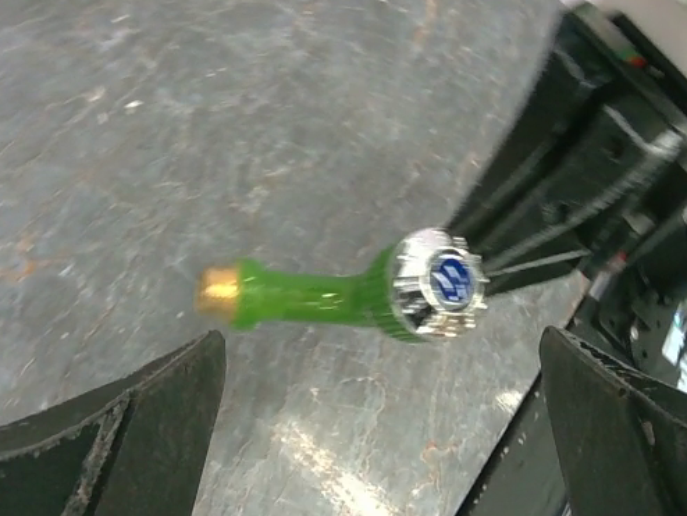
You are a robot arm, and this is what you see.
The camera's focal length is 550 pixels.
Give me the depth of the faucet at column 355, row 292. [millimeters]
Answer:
204 millimeters
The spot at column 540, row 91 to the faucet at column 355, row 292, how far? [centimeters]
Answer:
9.6 centimeters
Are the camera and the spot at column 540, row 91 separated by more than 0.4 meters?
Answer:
Nope
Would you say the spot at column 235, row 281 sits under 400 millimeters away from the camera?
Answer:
Yep
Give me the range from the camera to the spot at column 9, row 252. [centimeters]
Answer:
32.7 centimeters
